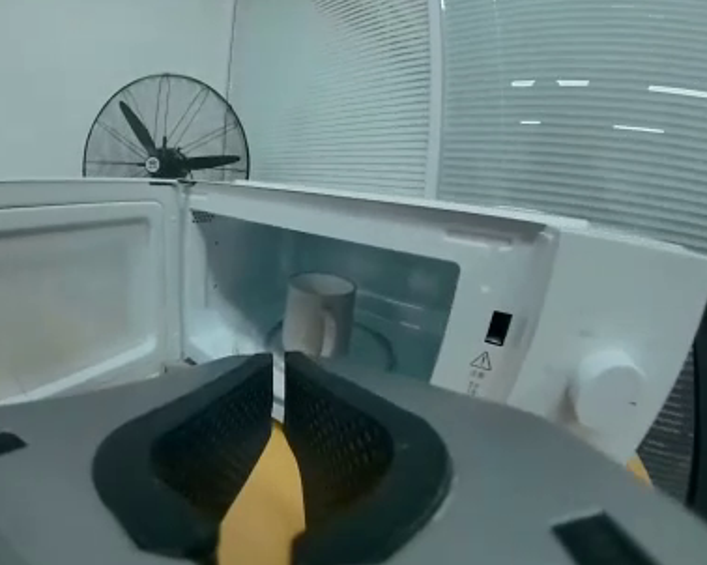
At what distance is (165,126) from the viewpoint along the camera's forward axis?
33.32 inches

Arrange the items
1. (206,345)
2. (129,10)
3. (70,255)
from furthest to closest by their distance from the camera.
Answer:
(129,10) > (206,345) > (70,255)

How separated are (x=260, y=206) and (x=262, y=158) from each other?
99.7 cm

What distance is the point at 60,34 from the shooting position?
1.651ft

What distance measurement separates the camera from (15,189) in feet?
0.35

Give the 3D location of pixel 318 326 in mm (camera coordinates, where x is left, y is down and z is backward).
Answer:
(37, 49, -318)

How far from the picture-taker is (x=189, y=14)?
3.042ft

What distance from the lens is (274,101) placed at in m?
0.97

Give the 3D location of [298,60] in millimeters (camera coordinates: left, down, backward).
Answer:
(174, -850, -865)

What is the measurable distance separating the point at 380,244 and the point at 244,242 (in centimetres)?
26.2

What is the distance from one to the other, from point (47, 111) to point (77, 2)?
599 millimetres

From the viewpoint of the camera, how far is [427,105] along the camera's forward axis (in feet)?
2.30

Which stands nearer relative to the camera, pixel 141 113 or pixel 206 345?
pixel 206 345

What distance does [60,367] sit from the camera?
188 millimetres

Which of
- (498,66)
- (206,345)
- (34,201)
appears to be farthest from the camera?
(498,66)

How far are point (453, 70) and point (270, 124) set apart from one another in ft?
2.44

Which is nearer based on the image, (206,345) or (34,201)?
(34,201)

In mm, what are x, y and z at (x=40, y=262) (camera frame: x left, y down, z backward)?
(255, 0, -146)

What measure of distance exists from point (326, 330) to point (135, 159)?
1149 millimetres

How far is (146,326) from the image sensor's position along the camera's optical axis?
0.915 ft

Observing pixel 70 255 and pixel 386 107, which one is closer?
pixel 70 255

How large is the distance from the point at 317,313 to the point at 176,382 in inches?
9.53

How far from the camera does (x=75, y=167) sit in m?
0.82
